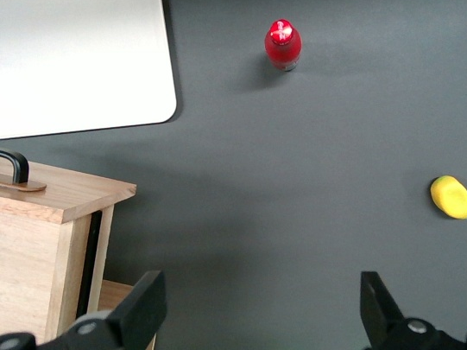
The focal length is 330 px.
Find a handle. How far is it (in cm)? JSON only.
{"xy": [20, 162], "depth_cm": 34.9}
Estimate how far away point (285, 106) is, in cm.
59.2
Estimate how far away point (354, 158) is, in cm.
60.2
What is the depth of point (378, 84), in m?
0.584
